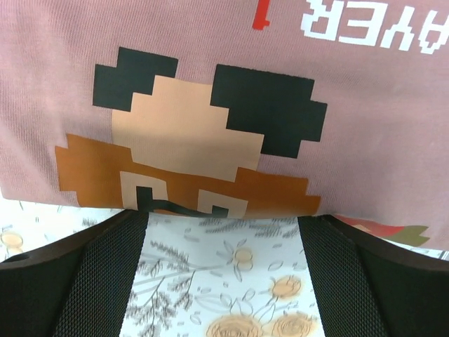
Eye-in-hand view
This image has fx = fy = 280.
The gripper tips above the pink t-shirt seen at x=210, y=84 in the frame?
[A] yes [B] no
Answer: [B]
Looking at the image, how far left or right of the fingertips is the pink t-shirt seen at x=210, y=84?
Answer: 4 mm to the left
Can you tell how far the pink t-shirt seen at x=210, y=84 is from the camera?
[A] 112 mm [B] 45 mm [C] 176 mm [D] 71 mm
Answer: [A]
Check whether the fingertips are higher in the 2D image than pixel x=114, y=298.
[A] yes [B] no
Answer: [A]
